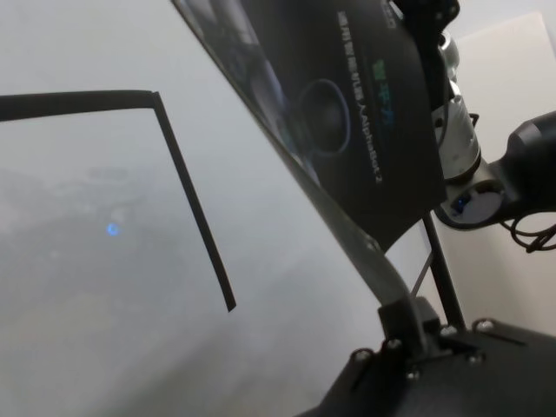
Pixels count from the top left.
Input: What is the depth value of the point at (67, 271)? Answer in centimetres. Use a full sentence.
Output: Relative to the camera, the point at (67, 271) sits at a depth of 34.6 cm.
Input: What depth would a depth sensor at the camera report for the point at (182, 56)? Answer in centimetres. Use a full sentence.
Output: The point at (182, 56) appears at a camera distance of 53.1 cm.
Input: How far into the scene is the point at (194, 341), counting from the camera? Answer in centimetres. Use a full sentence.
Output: The point at (194, 341) has a depth from the camera of 44.0 cm.
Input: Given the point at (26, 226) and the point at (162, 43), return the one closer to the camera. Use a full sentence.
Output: Between the point at (26, 226) and the point at (162, 43), the lens is nearest to the point at (26, 226).
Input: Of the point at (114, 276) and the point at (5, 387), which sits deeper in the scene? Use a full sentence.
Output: Between the point at (114, 276) and the point at (5, 387), the one lying at greater depth is the point at (114, 276).
